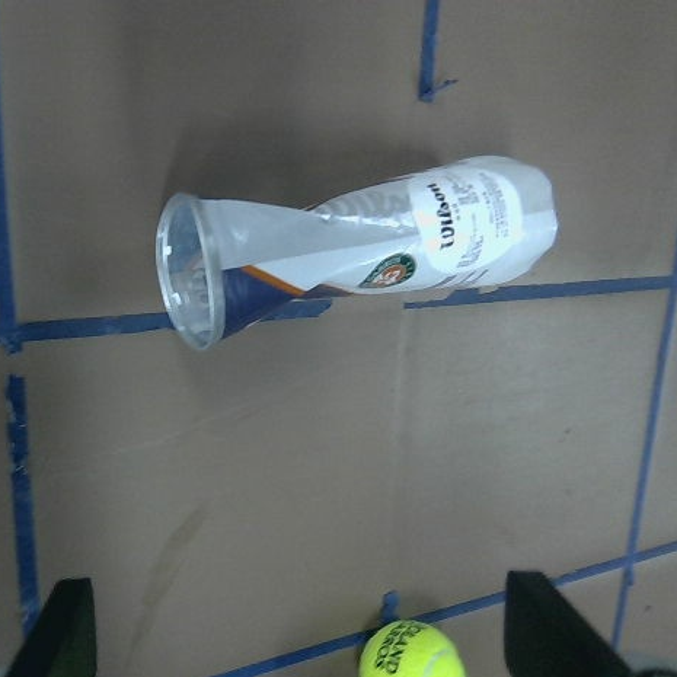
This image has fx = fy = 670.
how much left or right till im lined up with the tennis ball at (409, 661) right 3.7 inches
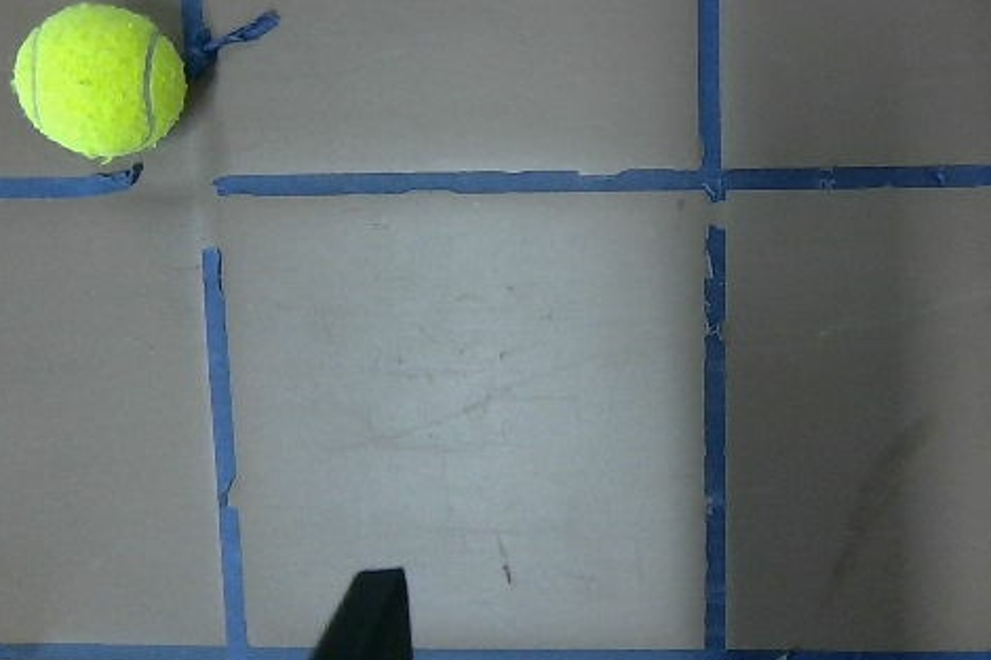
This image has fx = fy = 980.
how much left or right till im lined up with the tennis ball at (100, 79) left 9.0 inches
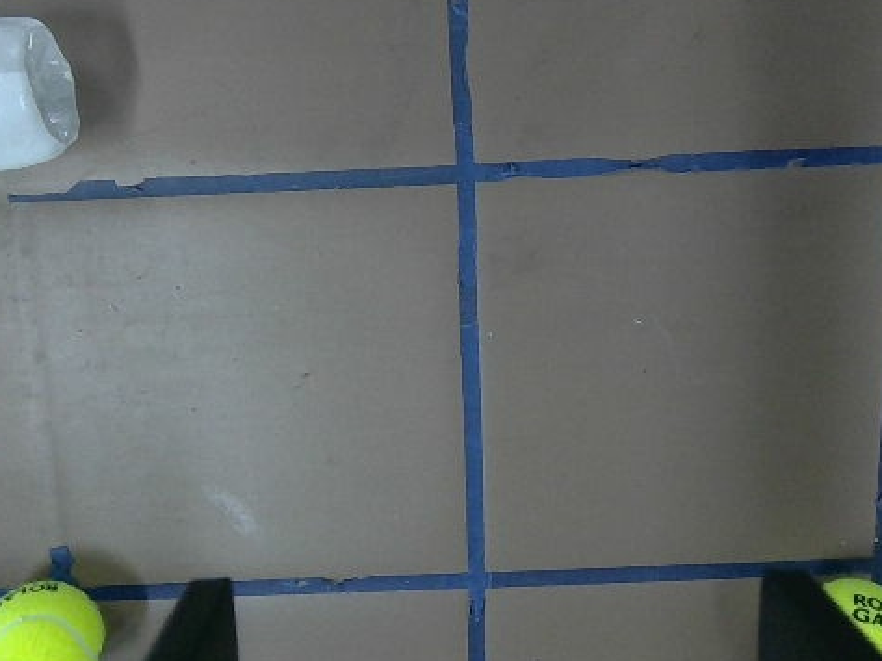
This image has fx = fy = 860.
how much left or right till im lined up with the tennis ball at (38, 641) left 8.6 inches
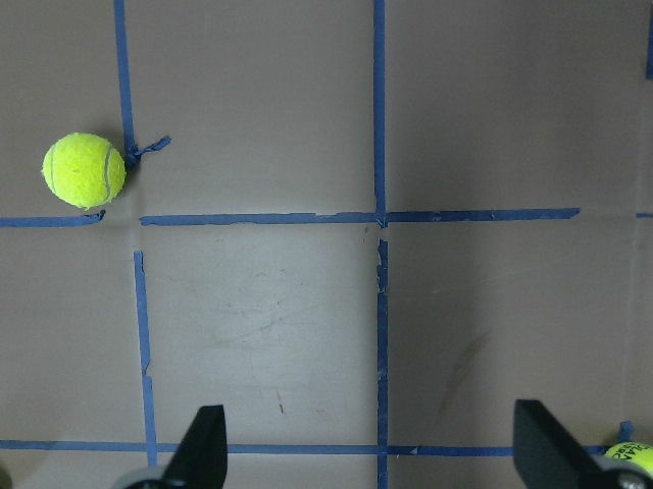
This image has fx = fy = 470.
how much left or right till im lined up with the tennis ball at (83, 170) left 8.7 inches
